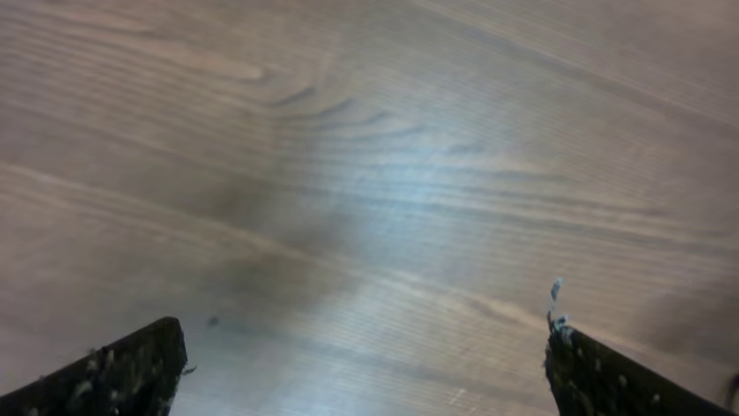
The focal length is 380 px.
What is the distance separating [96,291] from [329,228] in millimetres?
180

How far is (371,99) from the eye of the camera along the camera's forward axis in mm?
300

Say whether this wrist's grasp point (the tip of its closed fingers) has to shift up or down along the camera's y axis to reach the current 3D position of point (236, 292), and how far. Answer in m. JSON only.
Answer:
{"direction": "down", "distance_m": 0.031}

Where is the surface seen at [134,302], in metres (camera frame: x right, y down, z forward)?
(-0.179, 0.070, 0.282)

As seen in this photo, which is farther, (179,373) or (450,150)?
(450,150)

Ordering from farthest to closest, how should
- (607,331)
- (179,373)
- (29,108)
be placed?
(607,331), (29,108), (179,373)

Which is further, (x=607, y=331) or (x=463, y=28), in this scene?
(x=607, y=331)

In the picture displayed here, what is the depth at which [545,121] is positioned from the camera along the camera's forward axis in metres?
0.32

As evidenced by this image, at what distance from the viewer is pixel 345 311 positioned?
0.998ft

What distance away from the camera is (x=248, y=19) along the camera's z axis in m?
0.28

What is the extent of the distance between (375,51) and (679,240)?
32.6 cm

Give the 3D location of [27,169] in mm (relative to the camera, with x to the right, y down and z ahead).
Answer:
(-248, -29, 268)

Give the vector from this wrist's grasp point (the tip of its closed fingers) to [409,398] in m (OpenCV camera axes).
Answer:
(0.034, 0.125, 0.220)

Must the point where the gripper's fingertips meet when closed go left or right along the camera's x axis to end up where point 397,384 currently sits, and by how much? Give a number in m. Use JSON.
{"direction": "right", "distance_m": 0.024}

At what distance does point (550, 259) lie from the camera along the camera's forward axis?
32.7 centimetres

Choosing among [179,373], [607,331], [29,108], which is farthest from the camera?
[607,331]

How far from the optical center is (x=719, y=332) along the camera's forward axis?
0.35m

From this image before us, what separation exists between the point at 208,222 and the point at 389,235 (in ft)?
0.47

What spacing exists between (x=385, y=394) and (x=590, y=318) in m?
0.20

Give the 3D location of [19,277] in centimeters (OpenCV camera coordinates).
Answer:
(-25.6, 5.0, 27.0)

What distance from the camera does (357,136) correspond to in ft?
0.98

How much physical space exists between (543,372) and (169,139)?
36.7cm

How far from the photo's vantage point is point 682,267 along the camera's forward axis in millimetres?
347

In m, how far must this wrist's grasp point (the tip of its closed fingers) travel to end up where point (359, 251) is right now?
0.21

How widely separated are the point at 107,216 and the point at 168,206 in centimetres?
4.3

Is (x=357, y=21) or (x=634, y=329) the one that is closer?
(x=357, y=21)

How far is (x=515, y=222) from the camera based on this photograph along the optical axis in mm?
321
